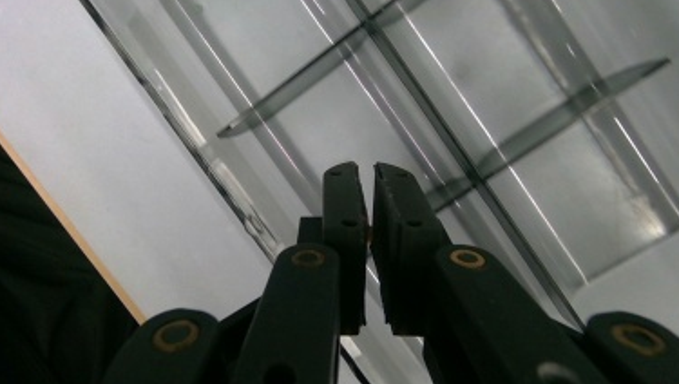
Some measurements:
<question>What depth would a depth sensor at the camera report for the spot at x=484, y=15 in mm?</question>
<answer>131 mm</answer>
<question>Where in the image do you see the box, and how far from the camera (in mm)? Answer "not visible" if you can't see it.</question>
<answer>x=491, y=102, 136 mm</answer>
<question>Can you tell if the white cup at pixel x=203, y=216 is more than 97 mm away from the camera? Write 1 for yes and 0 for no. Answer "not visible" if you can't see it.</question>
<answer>not visible</answer>
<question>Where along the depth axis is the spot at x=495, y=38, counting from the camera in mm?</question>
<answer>132 mm</answer>
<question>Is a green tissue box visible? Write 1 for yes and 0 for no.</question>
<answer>0</answer>
